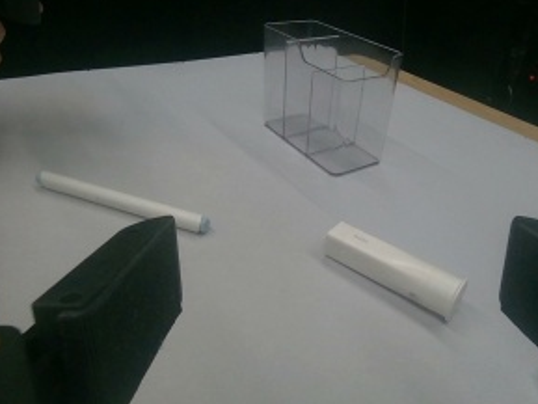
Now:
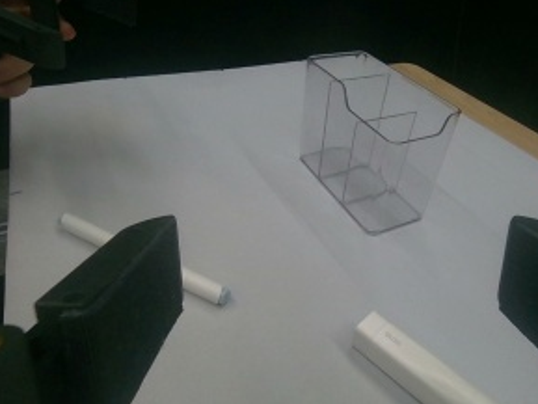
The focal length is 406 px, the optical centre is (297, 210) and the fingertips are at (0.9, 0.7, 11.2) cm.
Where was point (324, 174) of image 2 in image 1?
[288, 134]
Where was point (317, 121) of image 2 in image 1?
[277, 84]
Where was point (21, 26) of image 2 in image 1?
out of view
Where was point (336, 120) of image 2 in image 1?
[294, 79]
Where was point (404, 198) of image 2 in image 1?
[362, 147]
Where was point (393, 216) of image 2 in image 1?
[354, 161]
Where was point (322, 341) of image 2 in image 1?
[298, 255]
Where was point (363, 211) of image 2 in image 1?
[326, 159]
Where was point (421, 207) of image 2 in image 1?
[378, 153]
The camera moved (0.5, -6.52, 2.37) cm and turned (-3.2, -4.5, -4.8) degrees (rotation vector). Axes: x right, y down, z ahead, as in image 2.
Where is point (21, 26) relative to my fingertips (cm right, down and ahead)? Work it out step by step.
In image 1: out of view, so can't triangulate
Depth by eye ~ 23.0 cm
Right of the camera ~ -15.8 cm
Down from the camera ~ -10.5 cm
From the fingertips = (right, down, depth) - fingertips = (-15.8, -10.5, 23.0) - (0.9, 0.7, 11.2) = (-16.7, -11.2, 11.8) cm
If I closed now, would that point be between the fingertips? no
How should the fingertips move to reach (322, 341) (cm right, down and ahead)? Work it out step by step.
In image 1: (298, 255)
Lens distortion: small
Without the rotation = (298, 255) rotated by (3.2, 4.5, 4.8) degrees = (327, 234)
Parallax in y = 234 - 341 = -107 px
Pixels from centre = 234 - 210 = 24 px
Depth = (focal length * move down - pixels from centre * move ahead) / parallax = (406 * (-6.52) - 24 * 2.37) / (-107) = (-2647.12 - 56.88) / (-107) = -2704 / (-107) = 25.3 cm
Right of the camera = (x - centre x) * depth / focal length = (322 - 297) * 25.3 / 406 = 1.6 cm
Down from the camera = (y - centre y) * depth / focal length = (341 - 210) * 25.3 / 406 = 8.2 cm
From the fingertips = (right, down, depth) - fingertips = (1.6, 8.2, 25.3) - (0.9, 0.7, 11.2) = (0.7, 7.5, 14.1) cm
If I closed now, would that point be between the fingertips? no
